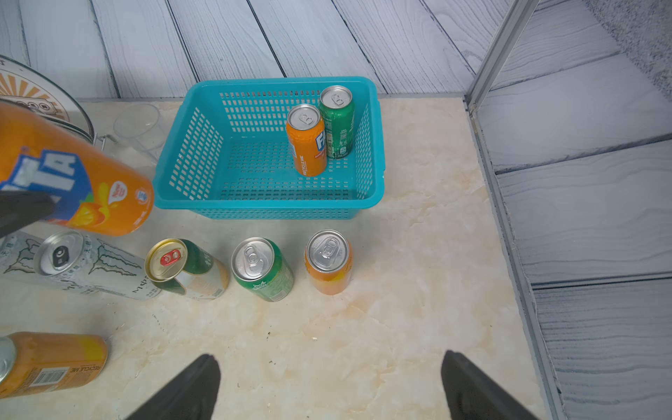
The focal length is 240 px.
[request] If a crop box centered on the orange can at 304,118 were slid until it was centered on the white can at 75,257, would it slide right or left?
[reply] left
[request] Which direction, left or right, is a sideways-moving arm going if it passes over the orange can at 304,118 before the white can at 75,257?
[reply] left
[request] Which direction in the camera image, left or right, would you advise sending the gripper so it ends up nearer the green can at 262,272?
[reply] left
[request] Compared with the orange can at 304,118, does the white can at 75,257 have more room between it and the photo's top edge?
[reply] yes
